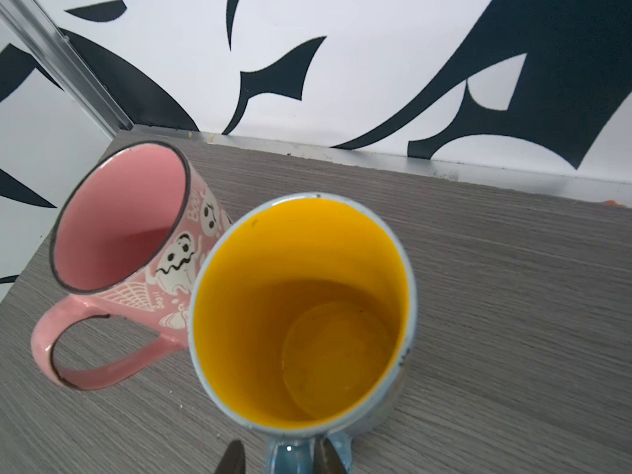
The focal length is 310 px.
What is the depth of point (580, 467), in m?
0.153
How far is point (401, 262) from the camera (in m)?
0.104
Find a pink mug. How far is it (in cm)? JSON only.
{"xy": [126, 221], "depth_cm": 20.0}
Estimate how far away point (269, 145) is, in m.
0.346
